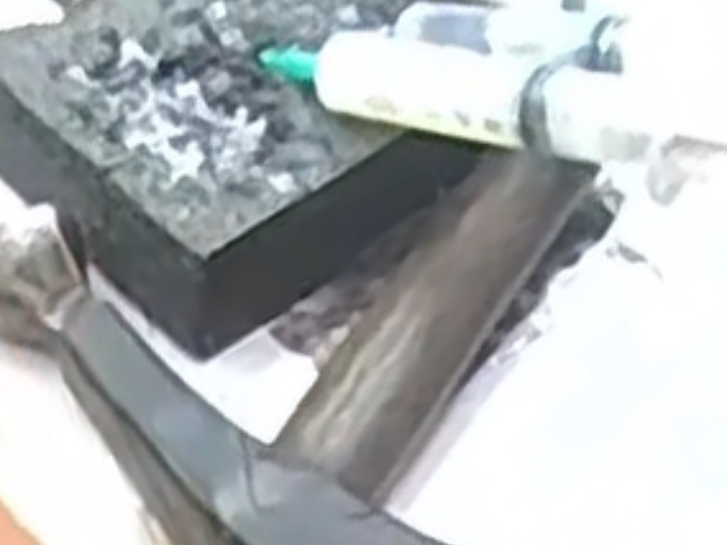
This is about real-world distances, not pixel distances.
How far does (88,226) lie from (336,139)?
0.054 m

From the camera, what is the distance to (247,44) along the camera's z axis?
0.400 meters

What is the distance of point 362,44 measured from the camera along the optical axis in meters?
0.382

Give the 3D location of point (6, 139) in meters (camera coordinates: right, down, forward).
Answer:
(-0.076, -0.028, 0.394)

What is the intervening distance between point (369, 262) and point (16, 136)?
0.263 feet

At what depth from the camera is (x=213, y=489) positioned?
1.125 feet

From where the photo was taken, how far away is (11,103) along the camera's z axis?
385mm

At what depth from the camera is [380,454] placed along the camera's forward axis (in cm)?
35.6

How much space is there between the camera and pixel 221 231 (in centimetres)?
36.4

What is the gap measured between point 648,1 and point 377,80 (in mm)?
164

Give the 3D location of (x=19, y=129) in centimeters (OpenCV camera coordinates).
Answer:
(-7.2, -3.0, 38.7)

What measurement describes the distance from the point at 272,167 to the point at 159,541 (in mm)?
79

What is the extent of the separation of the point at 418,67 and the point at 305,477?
0.287 feet

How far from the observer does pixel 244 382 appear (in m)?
0.387

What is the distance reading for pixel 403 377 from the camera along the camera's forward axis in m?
0.366

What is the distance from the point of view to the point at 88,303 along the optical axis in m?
0.367

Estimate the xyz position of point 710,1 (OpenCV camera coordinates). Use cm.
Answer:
(9.4, -7.3, 51.0)
